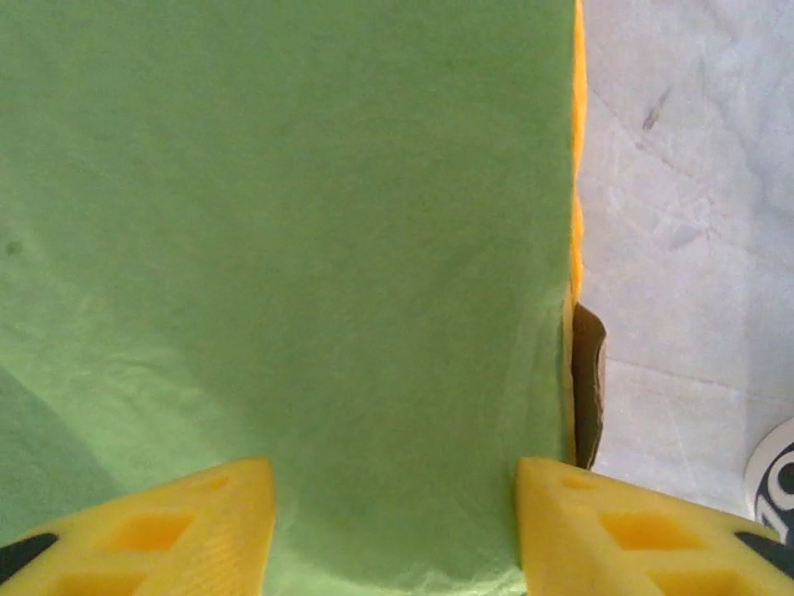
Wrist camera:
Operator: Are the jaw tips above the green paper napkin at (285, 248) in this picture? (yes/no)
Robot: no
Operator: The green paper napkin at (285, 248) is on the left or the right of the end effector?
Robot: left
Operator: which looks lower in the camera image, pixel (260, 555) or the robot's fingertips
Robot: pixel (260, 555)
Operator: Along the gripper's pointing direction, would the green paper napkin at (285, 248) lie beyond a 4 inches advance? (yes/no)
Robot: no
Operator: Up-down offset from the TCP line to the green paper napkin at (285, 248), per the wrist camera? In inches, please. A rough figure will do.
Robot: up: 1
